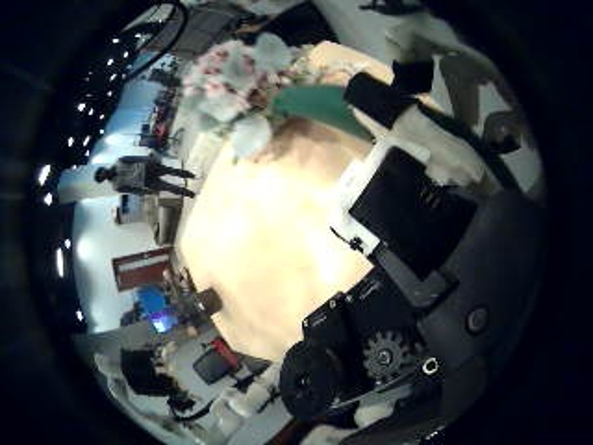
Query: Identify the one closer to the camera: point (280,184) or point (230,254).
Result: point (280,184)
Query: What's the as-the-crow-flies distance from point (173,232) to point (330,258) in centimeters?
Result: 414.9
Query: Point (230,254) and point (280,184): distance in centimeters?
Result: 29.7
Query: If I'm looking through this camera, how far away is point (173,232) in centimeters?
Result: 293.9
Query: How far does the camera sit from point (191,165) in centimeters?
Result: 206.7
